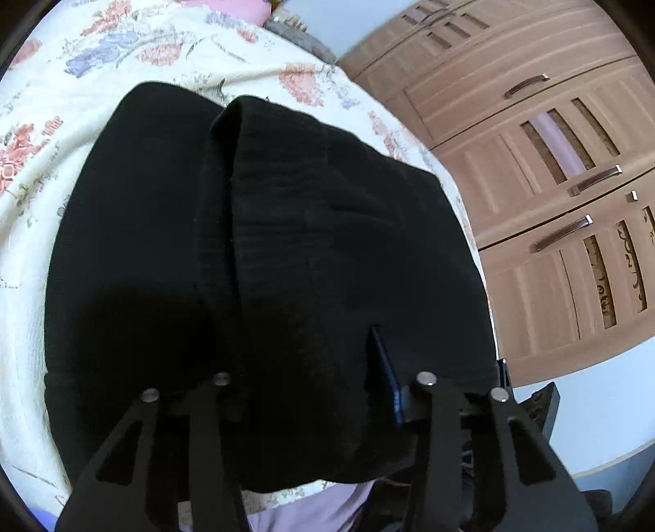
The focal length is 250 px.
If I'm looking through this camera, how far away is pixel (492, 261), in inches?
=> 22.7 in
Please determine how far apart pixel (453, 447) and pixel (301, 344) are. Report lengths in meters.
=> 0.066 m
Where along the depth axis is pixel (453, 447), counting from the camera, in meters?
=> 0.046 m
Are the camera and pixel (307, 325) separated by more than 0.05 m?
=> yes
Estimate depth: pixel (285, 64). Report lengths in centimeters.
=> 23.9 cm
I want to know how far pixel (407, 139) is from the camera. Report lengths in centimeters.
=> 47.9 cm
